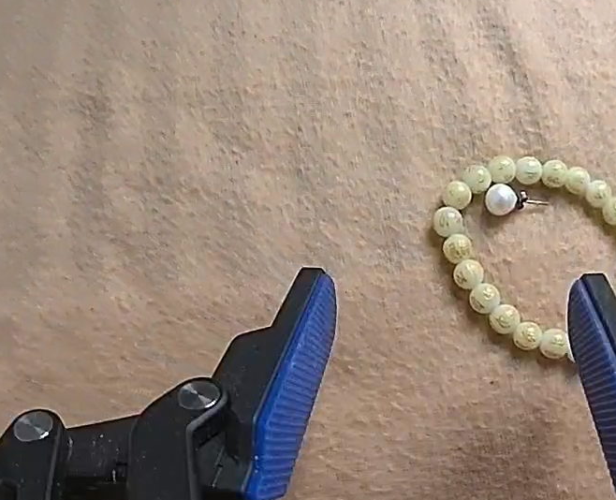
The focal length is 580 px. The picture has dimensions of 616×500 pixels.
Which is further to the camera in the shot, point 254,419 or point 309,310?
point 309,310

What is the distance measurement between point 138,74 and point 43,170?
0.134 feet

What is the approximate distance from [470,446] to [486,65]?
11.1 centimetres

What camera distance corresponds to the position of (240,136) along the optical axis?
0.522ft

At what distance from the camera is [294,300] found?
112 mm

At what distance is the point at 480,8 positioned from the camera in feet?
0.548

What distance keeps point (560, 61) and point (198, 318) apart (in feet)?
0.434

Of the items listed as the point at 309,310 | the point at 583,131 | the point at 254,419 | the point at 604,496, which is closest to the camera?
the point at 254,419

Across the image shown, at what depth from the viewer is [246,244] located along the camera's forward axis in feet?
0.498

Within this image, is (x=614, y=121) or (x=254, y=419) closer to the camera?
(x=254, y=419)

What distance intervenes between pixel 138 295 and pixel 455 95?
106 mm

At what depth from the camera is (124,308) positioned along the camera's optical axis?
0.149 metres

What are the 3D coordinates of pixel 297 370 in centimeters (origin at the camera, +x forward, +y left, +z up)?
(9.7, 0.2, -2.0)

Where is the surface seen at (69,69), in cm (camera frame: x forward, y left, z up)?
(16.6, 7.8, 5.2)

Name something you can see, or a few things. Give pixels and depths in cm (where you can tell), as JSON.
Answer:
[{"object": "pearl stud earring", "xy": [503, 199], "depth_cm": 14.9}, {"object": "pale yellow-green bead bracelet", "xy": [545, 256]}]

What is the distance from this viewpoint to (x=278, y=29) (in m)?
0.167

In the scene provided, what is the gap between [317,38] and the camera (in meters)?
0.166

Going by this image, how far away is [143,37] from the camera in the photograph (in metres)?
0.168
